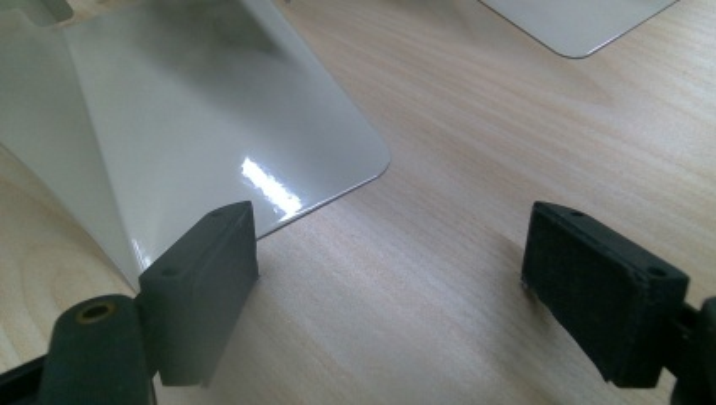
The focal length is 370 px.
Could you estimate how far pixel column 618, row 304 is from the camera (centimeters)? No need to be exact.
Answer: 6 centimetres
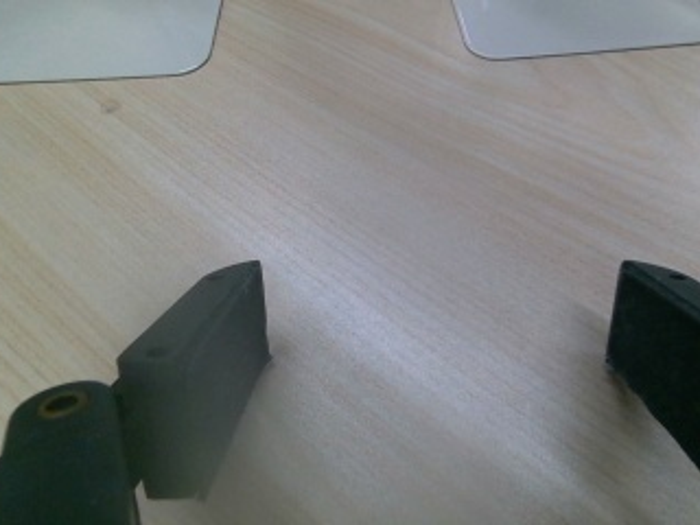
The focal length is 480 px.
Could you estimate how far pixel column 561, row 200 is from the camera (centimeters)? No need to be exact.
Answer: 12 centimetres
